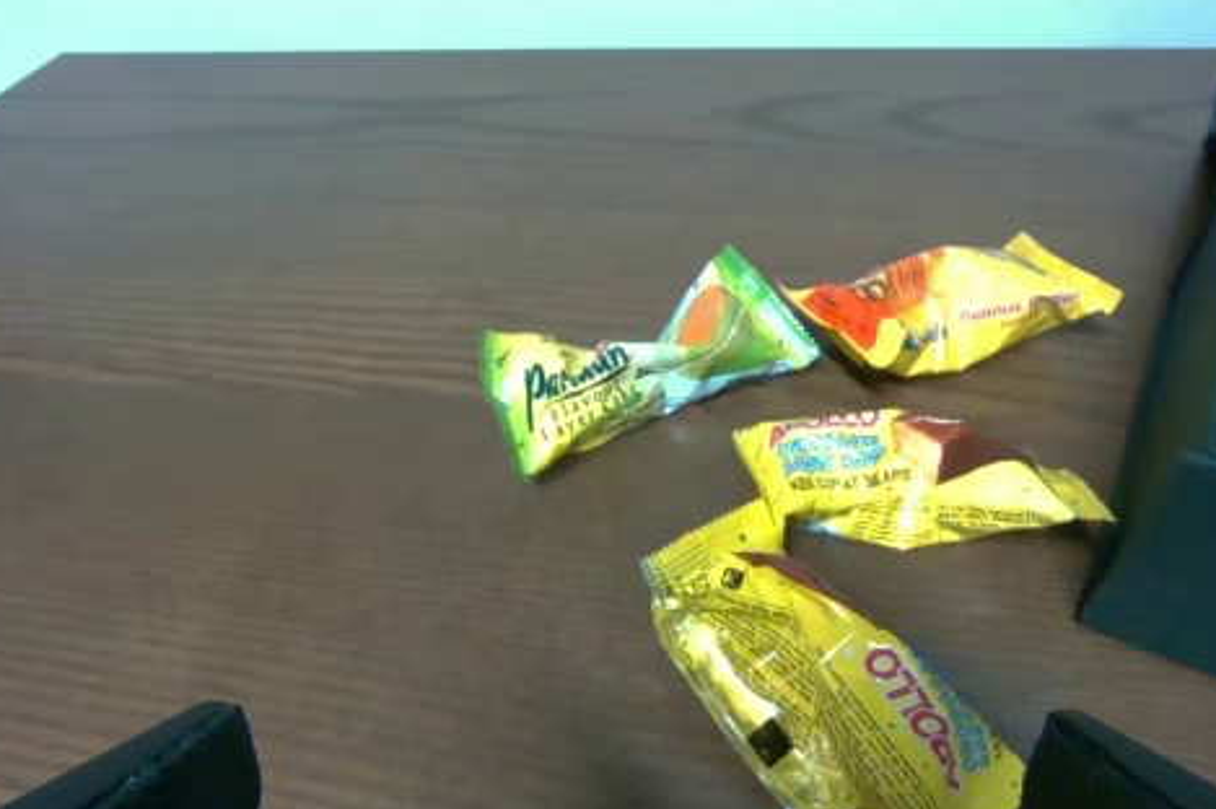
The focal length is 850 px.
Q1. In a pixel editor, which arrow, right or left, would you hold to drag a marker placed on the yellow packet at column 877, row 755 over to the green packet at column 571, row 392?
A1. left

Q2. If you subtract the horizontal image position of the green packet at column 571, row 392 from that of the Apollo packet at column 958, row 302, measured from the left edge, is the result positive?
A2. yes

Q3. Which image half, right or left, should the arm drop a lid in so it is on the other side from the Apollo packet at column 958, row 302?
A3. left

Q4. Dragging both straight at the camera, does the green packet at column 571, row 392 reach it after the yellow packet at column 877, row 755?
A4. yes

Q5. Would the yellow packet at column 877, row 755 sit on the left once the photo is rotated through 180 degrees?
A5. yes

Q6. A rope from the camera is just long enough to reach the yellow packet at column 877, row 755. Would it reach the green packet at column 571, row 392 too?
A6. no

